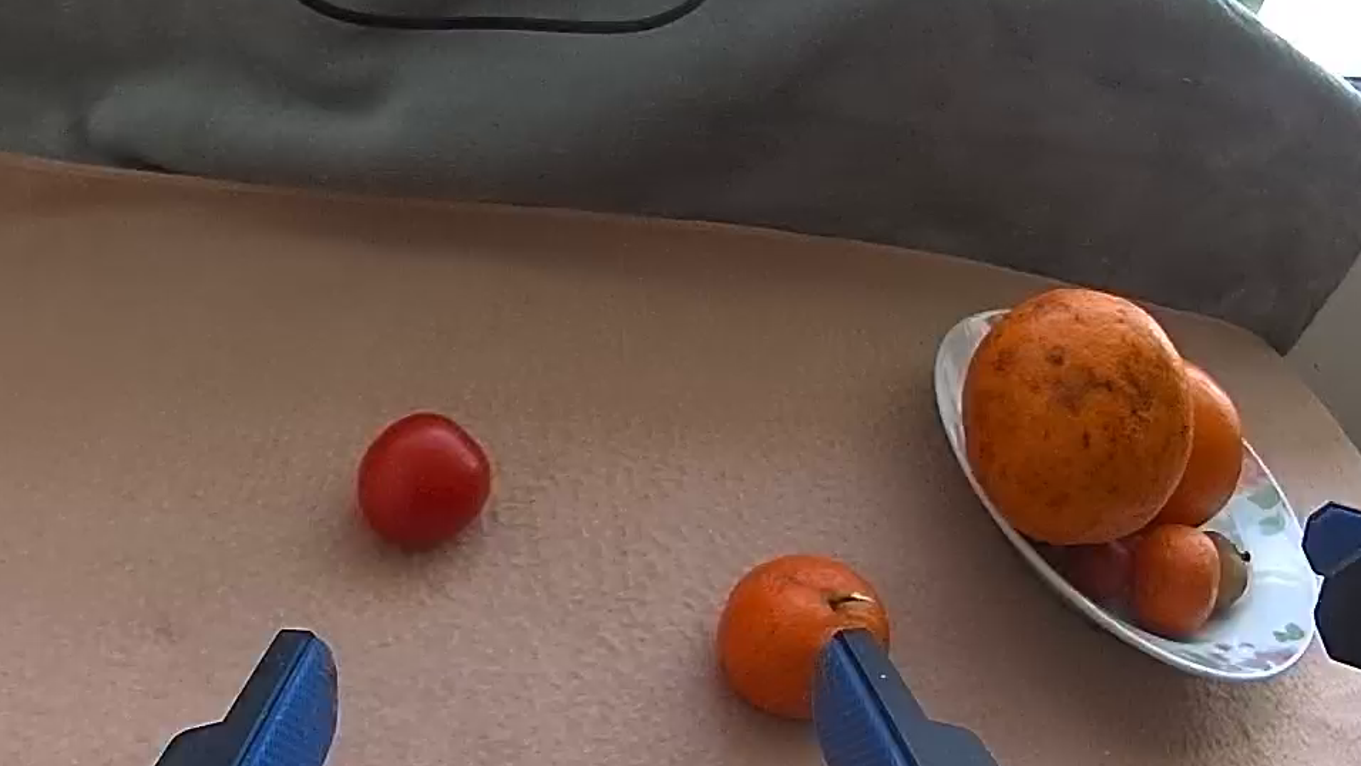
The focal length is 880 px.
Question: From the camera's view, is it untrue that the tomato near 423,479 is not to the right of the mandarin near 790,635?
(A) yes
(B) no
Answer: (B) no

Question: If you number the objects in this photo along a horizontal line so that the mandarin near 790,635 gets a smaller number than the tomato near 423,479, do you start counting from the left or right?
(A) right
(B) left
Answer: (A) right

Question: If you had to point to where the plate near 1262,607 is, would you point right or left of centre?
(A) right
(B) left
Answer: (A) right

